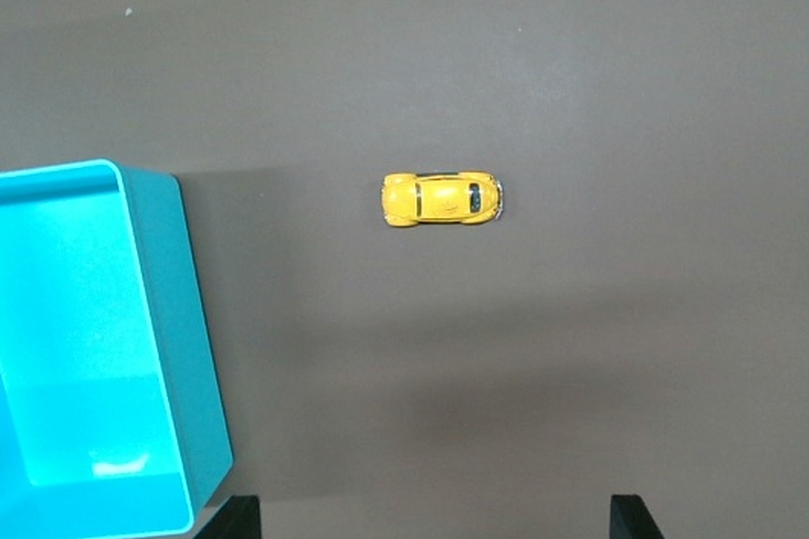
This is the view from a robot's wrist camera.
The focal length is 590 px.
Q1. How far off is the yellow beetle car at (x=467, y=197) from the fingertips in each gripper direction? Use mm. Tell me briefly.
A1. It needs 3 mm right, 104 mm up and 367 mm forward.

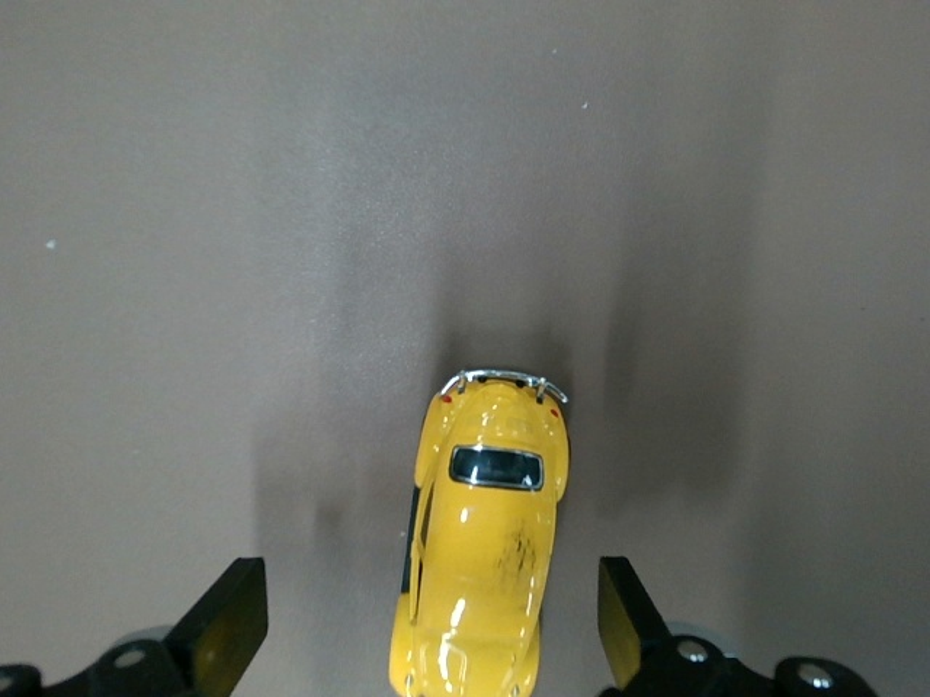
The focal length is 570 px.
Q2. How far off is the yellow beetle car at (x=491, y=458) from the fingertips in each gripper direction? Use mm. Tell me briefly.
A2. It needs 16 mm right, 36 mm up and 11 mm back.

